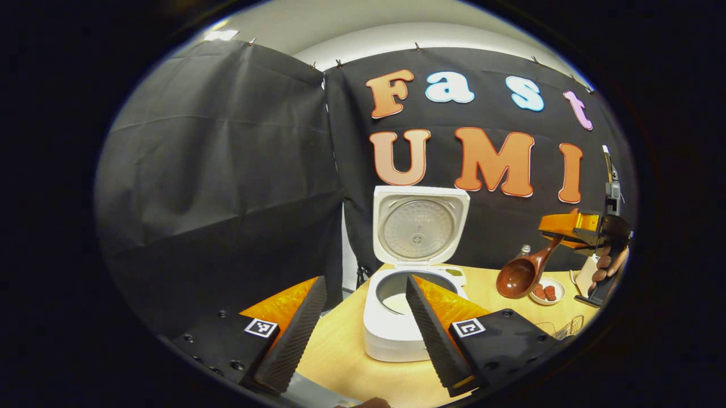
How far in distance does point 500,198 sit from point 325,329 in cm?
85.2

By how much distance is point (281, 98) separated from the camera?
0.703 meters

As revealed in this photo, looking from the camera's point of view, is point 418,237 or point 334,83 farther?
point 334,83

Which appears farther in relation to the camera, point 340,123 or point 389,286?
point 340,123

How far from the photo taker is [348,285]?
144.9 centimetres

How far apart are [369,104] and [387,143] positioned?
31.5 centimetres

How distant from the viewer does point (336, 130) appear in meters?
1.070

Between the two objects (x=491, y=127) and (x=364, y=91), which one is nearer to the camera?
(x=491, y=127)

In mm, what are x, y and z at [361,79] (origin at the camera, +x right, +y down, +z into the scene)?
(-14, -935, 901)

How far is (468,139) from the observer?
636 millimetres

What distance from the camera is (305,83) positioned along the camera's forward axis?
0.874 metres

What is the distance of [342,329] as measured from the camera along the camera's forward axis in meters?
0.415

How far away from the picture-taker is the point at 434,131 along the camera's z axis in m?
0.728

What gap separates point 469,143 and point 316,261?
1069mm

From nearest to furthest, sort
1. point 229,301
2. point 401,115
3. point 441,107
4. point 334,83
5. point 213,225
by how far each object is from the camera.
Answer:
point 213,225 < point 229,301 < point 441,107 < point 401,115 < point 334,83

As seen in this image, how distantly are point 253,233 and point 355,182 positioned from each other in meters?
0.706

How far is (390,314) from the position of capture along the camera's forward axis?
0.305m

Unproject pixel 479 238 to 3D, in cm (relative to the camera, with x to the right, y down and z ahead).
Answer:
(54.0, 16.5, 70.6)

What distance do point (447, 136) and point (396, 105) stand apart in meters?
0.347

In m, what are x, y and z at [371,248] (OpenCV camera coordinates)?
(0.058, 0.319, 1.193)

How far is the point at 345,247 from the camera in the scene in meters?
1.298

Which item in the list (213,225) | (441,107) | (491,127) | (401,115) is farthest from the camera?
(401,115)

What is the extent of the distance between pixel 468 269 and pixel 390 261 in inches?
18.40
